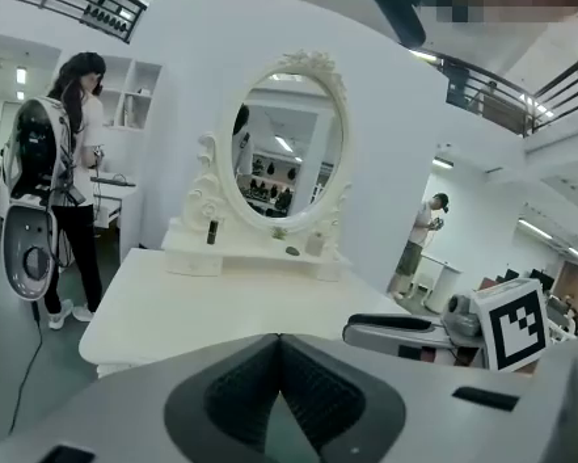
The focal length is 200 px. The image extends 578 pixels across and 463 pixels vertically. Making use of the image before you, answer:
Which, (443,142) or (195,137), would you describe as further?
(443,142)

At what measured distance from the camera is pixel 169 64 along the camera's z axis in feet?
4.187

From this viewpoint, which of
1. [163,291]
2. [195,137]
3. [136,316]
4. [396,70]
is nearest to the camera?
[136,316]

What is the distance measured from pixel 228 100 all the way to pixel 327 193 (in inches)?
20.29

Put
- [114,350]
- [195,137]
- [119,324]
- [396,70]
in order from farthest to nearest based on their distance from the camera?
[195,137], [396,70], [119,324], [114,350]

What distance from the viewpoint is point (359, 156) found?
38.52 inches

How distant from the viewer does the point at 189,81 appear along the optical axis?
1.320 m

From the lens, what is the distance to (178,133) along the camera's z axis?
142.8 centimetres

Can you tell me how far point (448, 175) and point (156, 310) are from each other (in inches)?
164.55

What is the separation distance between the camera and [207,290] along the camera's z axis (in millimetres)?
511

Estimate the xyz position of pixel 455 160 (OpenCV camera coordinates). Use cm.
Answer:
(290.8, -124.3, 278.5)

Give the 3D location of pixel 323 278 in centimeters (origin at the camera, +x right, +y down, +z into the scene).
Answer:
(14.0, 19.3, 79.0)

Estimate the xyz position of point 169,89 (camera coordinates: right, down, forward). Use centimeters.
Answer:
(-101.7, -123.3, 133.4)

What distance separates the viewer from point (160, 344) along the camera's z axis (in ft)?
0.972

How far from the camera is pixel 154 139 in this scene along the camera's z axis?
4.771 feet

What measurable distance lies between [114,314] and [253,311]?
12.77 inches

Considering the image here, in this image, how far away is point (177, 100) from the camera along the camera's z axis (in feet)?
4.463

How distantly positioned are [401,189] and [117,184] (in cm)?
229.7

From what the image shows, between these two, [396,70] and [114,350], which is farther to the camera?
[396,70]

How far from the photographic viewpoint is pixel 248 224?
2.278ft

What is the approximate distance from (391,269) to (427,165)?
2.096 ft

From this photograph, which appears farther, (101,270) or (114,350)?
(101,270)

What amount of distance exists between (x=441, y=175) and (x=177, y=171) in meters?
3.921
